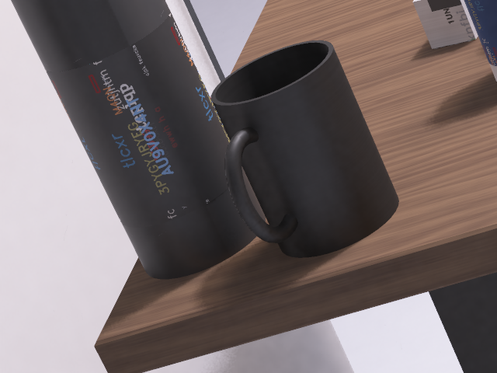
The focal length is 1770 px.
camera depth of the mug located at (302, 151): 1056 millimetres
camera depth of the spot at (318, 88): 1050 millimetres
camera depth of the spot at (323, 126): 1055 millimetres
